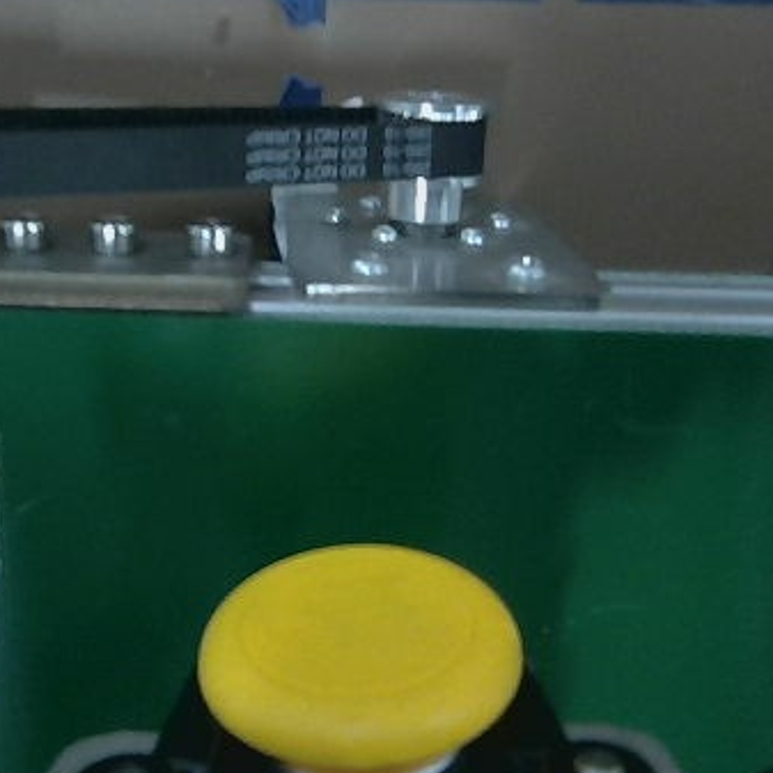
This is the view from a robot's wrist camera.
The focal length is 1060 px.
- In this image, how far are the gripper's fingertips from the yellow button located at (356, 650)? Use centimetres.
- Approx. 4.0 cm.
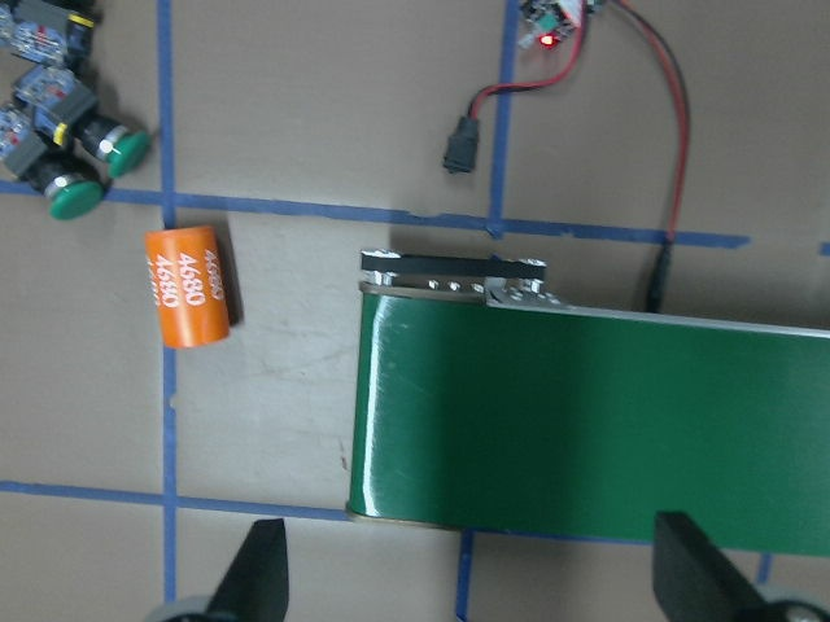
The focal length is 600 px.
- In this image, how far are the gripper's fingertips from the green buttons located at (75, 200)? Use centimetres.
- Approx. 38.8 cm.
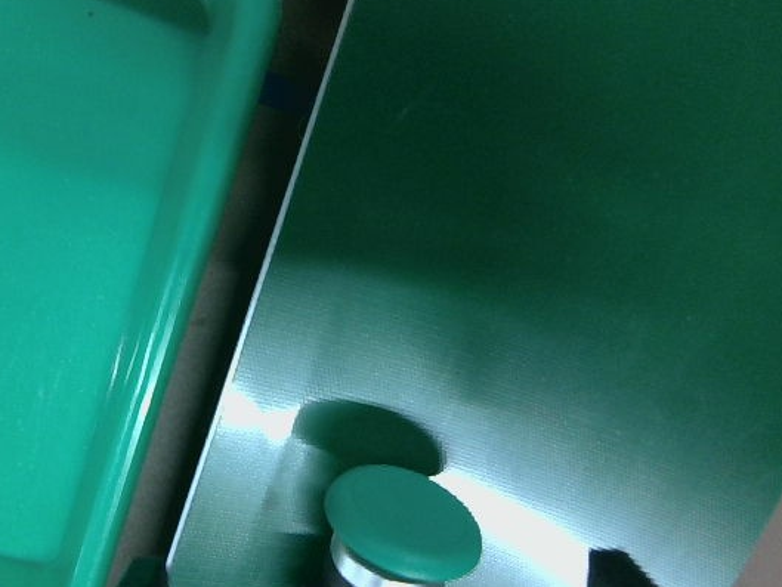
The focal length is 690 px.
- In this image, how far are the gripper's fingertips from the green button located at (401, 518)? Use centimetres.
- Approx. 1.4 cm.
